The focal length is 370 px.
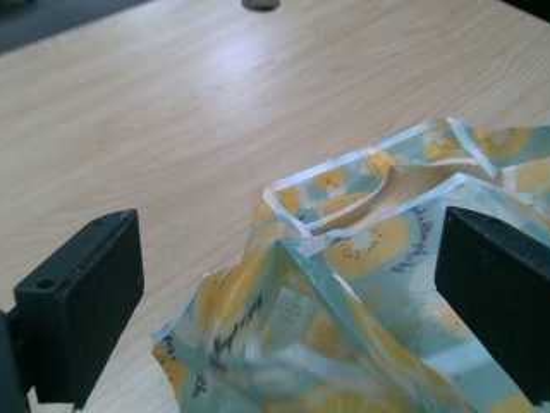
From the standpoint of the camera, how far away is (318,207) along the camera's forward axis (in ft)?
0.970

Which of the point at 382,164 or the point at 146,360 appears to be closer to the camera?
the point at 146,360

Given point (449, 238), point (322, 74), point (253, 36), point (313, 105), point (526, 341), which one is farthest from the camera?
point (253, 36)

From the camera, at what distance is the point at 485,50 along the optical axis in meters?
0.428

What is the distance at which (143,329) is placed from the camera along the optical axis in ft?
0.776

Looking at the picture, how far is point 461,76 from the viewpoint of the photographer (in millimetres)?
401

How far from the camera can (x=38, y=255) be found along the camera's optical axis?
0.259 metres

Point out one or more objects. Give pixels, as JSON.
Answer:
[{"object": "bag", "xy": [366, 258]}]

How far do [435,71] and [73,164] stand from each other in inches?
14.59

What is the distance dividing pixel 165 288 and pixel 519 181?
0.291m

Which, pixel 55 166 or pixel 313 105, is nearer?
pixel 55 166

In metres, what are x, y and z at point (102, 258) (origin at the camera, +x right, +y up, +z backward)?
(-0.035, -0.011, -0.073)

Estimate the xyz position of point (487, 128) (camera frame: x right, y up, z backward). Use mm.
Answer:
(198, 73, -360)

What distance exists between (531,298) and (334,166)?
25.3 cm

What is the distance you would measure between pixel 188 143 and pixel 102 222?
252 mm

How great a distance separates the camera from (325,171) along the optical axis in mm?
313

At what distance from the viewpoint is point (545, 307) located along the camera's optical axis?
0.067 meters

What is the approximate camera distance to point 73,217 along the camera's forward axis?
27.8 cm
